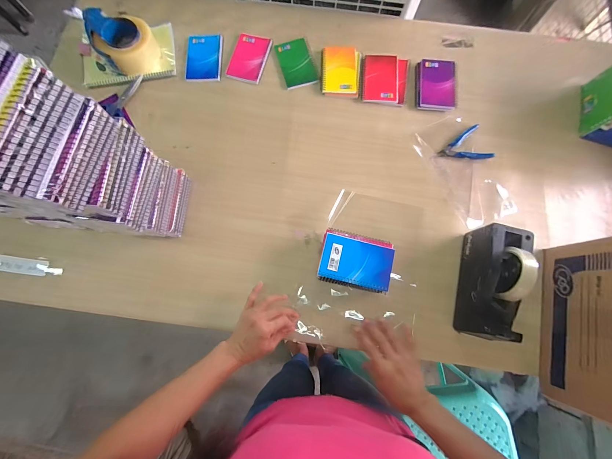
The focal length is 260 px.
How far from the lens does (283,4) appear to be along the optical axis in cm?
73.4

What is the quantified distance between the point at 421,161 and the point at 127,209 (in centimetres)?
58.9

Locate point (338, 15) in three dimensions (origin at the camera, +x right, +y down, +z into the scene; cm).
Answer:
(8.9, -58.4, 71.2)

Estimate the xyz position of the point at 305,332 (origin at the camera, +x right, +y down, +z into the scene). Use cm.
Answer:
(-0.2, 20.0, 50.6)

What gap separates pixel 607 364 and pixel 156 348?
1664 millimetres

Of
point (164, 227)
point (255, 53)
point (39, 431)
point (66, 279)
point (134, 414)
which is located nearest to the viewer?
point (134, 414)

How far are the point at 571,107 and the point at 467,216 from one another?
40.9 cm

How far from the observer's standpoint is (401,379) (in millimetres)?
424

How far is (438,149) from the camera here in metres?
0.61

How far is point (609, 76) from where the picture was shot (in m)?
0.60

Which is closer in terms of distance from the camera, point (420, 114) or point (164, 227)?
point (164, 227)

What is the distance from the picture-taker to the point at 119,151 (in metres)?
0.37

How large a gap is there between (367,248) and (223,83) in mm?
540

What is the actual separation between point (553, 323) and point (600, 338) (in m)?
0.08

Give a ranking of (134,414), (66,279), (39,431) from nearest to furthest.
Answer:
(134,414) → (66,279) → (39,431)

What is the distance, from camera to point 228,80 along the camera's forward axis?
0.66 meters

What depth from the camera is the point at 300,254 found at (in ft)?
1.83

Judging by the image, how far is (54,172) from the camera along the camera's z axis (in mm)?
290

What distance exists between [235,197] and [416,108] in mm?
485

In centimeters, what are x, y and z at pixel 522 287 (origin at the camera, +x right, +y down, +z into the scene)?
(35.8, 9.6, 43.3)

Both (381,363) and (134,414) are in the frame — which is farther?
(381,363)

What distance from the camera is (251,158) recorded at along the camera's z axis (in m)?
0.60
